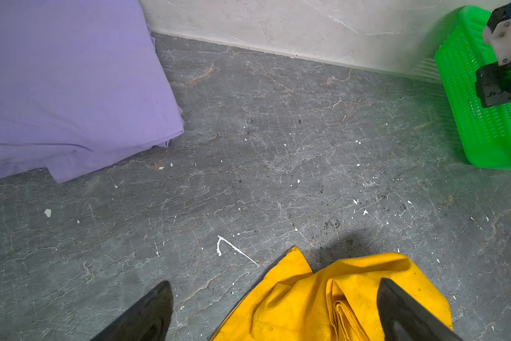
**Would a 40 cm advance of the TCP along its approach vector fall short of the lavender t-shirt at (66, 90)?**
Nope.

**Say whether the arm needs to shift left or right to align with the lavender t-shirt.**
left

**How much higher or lower than the tool line is the lavender t-shirt, as seen by the wrist camera? I need it in centimeters.**
6.1 up

